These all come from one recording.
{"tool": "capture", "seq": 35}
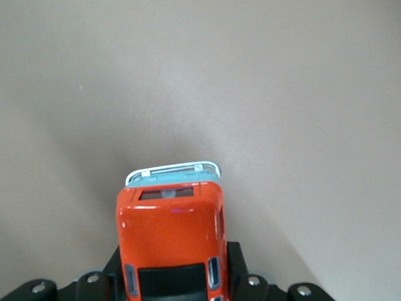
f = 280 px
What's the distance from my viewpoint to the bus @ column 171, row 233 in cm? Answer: Roughly 11 cm from the viewpoint.
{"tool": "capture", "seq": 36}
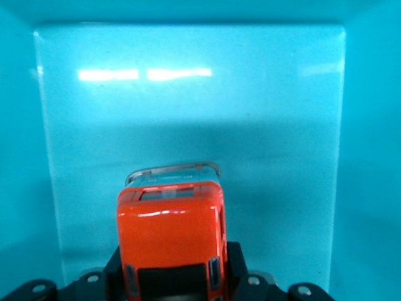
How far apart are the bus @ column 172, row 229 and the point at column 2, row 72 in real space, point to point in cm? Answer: About 13 cm.
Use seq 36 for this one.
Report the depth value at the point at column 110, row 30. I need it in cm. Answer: I'd estimate 19 cm.
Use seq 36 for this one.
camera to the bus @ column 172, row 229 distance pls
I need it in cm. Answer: Approximately 11 cm.
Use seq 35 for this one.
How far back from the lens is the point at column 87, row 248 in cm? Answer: The point at column 87, row 248 sits about 25 cm away.
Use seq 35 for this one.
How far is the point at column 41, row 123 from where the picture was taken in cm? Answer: About 24 cm.
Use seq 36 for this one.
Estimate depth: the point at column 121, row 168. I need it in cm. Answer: The camera is 20 cm from the point at column 121, row 168.
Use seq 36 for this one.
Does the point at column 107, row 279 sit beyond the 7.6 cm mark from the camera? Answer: Yes.
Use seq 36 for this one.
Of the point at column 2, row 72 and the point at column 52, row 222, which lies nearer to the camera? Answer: The point at column 2, row 72, by the look of it.
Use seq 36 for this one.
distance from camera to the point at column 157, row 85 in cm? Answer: About 20 cm from the camera.
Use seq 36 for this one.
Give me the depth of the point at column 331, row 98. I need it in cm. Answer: It's roughly 21 cm from the lens.
